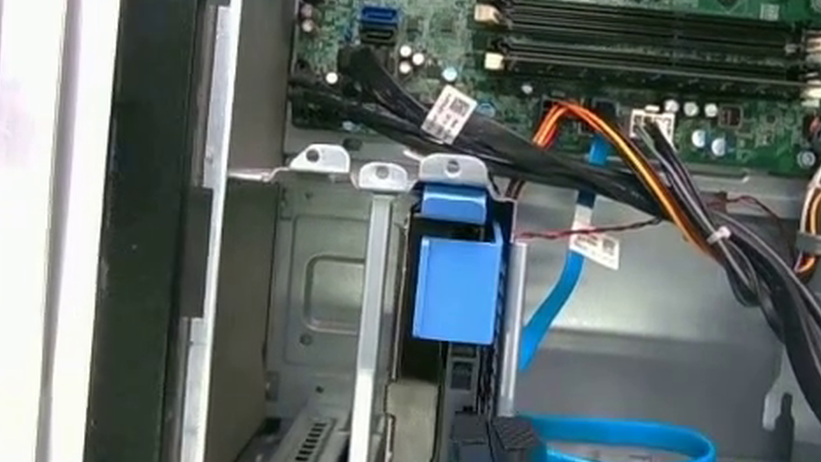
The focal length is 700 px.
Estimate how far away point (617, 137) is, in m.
0.274
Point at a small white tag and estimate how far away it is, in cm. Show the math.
Position in the image: (454, 109)
Edges: (434, 138), (462, 93)
Apparent size = sqrt((462 - 434)^2 + (138 - 93)^2) = 53 px
Actual size ≈ 2.0 cm
Distance from the camera = focal length * actual size / apparent size = 700 * 2.0 / 53 = 26.4 cm
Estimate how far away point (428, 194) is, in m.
0.177
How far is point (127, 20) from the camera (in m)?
0.163
